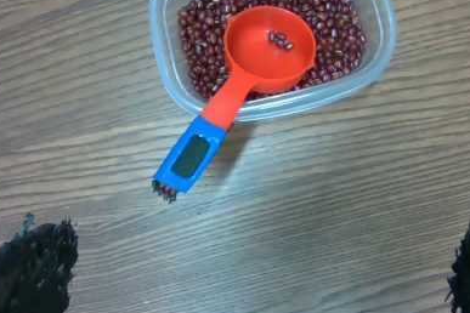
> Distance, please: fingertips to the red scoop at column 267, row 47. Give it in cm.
20.9 centimetres.
